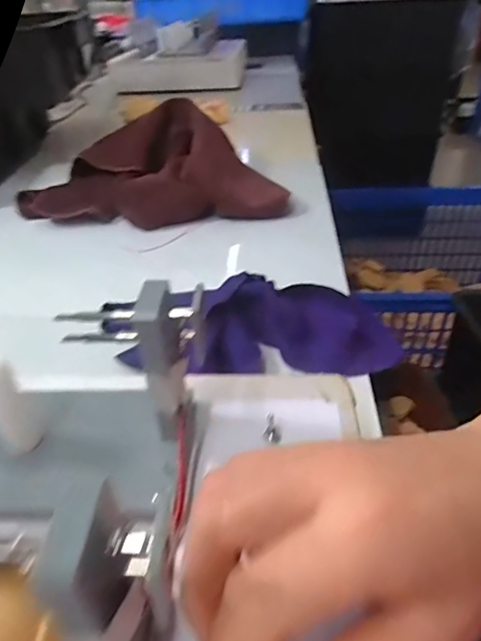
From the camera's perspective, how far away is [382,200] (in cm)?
143.1

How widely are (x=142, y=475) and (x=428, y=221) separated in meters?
1.445

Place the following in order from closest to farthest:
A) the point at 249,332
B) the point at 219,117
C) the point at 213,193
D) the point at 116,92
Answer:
1. the point at 249,332
2. the point at 213,193
3. the point at 219,117
4. the point at 116,92

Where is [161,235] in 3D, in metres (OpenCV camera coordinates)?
(-0.093, -0.101, 0.554)

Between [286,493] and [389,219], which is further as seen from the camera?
[389,219]

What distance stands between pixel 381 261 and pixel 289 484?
1.487 meters

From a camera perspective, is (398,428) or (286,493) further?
(398,428)

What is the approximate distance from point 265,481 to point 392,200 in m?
1.418

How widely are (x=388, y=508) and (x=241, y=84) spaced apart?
1.191 metres

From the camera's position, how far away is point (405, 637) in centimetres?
13.8

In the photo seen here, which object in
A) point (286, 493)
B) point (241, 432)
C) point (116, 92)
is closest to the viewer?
point (286, 493)

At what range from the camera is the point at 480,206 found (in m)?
1.394

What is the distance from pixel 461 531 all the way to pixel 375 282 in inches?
53.93

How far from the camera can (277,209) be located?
1.854 ft

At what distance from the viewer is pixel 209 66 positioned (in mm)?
1091

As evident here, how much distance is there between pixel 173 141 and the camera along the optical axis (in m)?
0.651

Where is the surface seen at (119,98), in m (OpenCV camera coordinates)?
(-0.297, -0.547, 1.159)

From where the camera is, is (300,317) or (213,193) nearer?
(300,317)

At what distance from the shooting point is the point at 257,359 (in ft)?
1.208

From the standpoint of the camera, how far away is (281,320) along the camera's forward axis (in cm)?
38.7

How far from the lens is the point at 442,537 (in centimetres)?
13.9

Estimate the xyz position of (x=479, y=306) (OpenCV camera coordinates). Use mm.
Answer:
(483, -28, 952)

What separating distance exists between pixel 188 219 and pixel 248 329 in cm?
23.8
